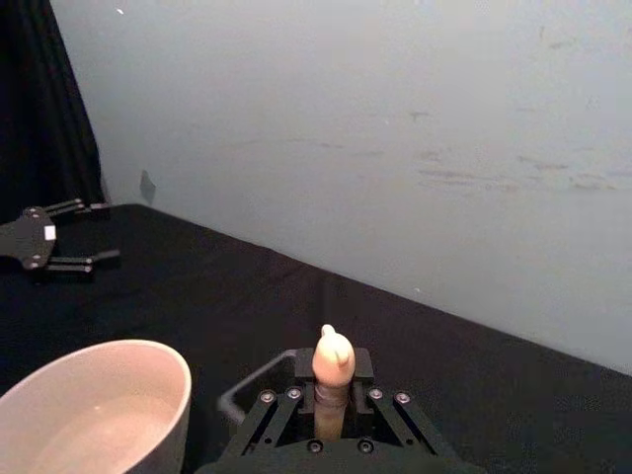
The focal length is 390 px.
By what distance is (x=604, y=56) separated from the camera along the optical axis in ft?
0.952

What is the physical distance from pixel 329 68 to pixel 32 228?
13.75 inches

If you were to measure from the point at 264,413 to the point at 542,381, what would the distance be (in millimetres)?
318

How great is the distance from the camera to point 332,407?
0.490 feet

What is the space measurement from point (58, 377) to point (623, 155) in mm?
468

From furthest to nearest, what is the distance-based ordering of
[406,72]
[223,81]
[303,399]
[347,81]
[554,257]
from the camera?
[223,81] → [347,81] → [406,72] → [554,257] → [303,399]

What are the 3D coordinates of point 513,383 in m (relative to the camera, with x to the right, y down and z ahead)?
(0.178, 0.130, 0.344)

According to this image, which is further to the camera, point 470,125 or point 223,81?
point 223,81

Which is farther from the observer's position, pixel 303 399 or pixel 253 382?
pixel 253 382

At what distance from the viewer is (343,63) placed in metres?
0.431

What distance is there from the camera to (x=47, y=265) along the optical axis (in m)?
0.344

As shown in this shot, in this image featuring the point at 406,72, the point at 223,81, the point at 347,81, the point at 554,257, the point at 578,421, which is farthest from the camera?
the point at 223,81

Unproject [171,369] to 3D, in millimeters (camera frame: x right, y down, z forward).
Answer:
(-108, 101, 294)

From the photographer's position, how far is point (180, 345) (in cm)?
41.3

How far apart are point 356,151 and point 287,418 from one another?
0.377 meters

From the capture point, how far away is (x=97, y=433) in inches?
11.70

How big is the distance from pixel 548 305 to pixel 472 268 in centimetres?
7.9

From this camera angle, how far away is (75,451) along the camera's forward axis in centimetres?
28.3

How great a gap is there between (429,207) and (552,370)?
0.638 feet

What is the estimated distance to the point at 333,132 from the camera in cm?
47.2

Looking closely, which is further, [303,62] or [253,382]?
[303,62]

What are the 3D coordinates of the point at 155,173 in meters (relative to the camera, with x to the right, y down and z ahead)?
(-0.317, -0.129, 0.777)

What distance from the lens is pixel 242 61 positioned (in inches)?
20.63
